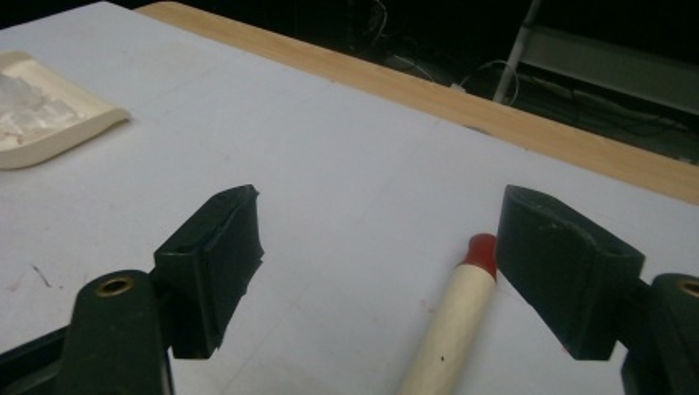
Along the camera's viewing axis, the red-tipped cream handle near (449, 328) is 7 inches out.
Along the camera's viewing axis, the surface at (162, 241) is 9 inches out.
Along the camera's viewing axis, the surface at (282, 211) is 10 inches out.
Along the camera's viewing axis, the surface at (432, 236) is 9 inches out.
